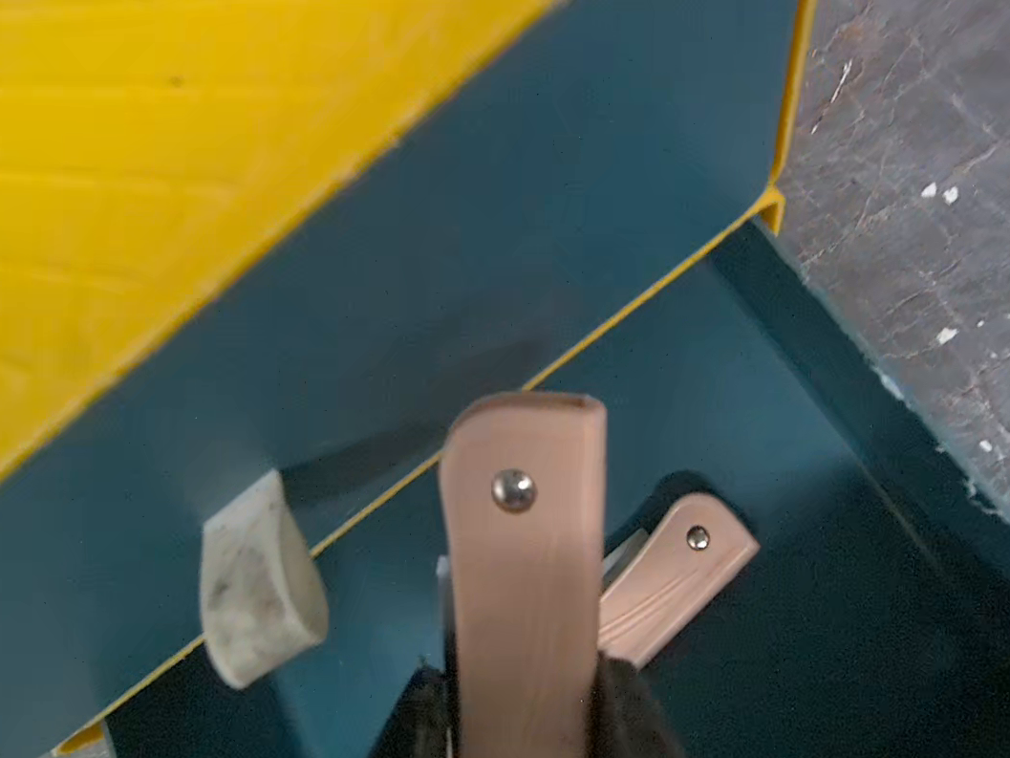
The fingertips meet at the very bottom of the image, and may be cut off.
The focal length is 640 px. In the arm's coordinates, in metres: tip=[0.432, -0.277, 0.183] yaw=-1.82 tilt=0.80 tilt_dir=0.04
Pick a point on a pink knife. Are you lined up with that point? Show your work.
Pink knife: at (524, 592)
Where the gripper would land if it went straight down: (520, 709)
Offset right in the image ~ 0.008 m
Offset up in the image ~ 0.017 m
Image right, in the arm's axes = (cos(yaw), sin(yaw)) = (cos(-1.82), sin(-1.82)) = (-0.247, -0.969)
Image up, in the arm's axes = (-sin(yaw), cos(yaw)) = (0.969, -0.247)
Move = offset right * image right + offset up * image up = 0.008 * (-0.247, -0.969) + 0.017 * (0.969, -0.247) = (0.014, -0.012) m
New position = tip + move = (0.432, -0.277) + (0.014, -0.012) = (0.446, -0.289) m
Distance to move = sqrt(0.014**2 + (-0.012)**2) = 0.018 m
Lined up (within 0.02 m)? 0.018 < 0.02, so yes
